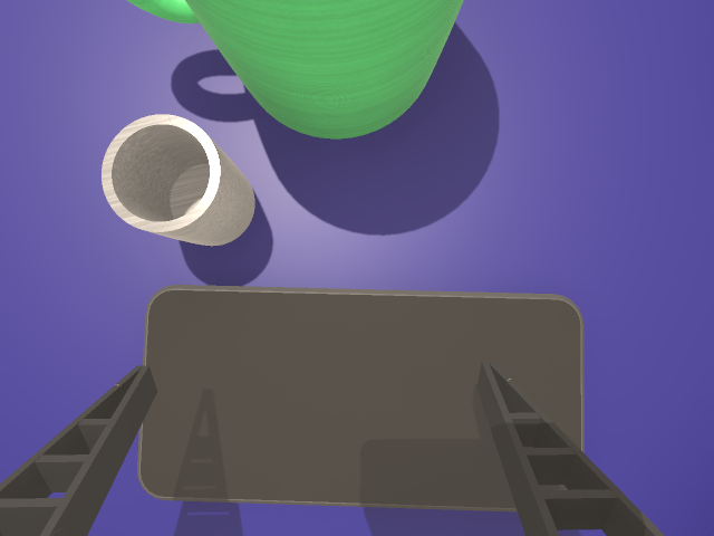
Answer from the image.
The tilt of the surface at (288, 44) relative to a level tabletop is 89 degrees.
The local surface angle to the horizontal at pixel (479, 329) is 0 degrees.
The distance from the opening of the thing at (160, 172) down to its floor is 1.4 in.
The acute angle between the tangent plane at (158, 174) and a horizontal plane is 89 degrees.
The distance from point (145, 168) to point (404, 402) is 4.5 in.
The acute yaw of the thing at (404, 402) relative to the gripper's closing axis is 2 degrees.
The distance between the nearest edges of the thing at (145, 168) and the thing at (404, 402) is 0.6 in.
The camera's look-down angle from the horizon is 86 degrees.
